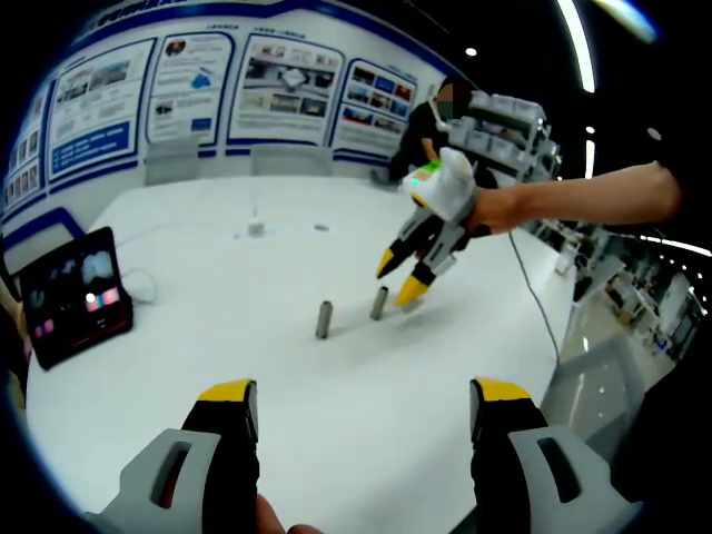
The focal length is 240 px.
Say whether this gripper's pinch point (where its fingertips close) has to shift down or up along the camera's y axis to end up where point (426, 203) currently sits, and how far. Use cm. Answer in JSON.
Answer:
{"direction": "up", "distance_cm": 13.5}

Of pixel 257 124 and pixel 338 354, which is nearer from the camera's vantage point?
pixel 338 354

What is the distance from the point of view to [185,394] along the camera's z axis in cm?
17.4

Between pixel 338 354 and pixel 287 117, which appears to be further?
pixel 287 117

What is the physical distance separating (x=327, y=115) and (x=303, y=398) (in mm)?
2354

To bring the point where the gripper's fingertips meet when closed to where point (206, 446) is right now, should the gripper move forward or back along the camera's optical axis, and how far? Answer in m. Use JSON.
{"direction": "back", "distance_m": 0.069}

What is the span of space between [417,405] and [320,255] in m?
0.332

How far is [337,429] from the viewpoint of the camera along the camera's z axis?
19.7 cm

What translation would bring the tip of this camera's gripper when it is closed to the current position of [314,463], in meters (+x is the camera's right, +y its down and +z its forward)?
(-0.045, 0.116, 0.046)

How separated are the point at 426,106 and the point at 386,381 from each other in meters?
1.630

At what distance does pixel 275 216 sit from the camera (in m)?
0.581

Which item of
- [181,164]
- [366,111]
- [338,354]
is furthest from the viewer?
[366,111]

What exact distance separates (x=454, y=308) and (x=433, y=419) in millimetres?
237

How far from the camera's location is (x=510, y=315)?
439 mm

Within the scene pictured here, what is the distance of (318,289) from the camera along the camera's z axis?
37.7 centimetres

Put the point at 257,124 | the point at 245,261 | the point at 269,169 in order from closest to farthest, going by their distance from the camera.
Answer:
the point at 245,261
the point at 269,169
the point at 257,124

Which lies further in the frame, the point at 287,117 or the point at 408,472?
the point at 287,117

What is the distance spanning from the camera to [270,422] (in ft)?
0.610

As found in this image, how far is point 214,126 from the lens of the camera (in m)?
1.385

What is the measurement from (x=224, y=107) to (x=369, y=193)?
154.5 centimetres

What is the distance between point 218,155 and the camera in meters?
1.569

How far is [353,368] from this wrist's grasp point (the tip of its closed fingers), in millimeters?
162

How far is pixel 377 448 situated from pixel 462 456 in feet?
0.325

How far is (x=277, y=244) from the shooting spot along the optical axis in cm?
46.6

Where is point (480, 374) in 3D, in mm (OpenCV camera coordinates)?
(176, 149, 291)

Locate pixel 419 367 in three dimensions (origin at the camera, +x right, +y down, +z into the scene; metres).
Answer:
(0.080, 0.126, 0.287)

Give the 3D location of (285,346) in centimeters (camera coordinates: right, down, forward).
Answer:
(-9.1, 9.1, 27.1)
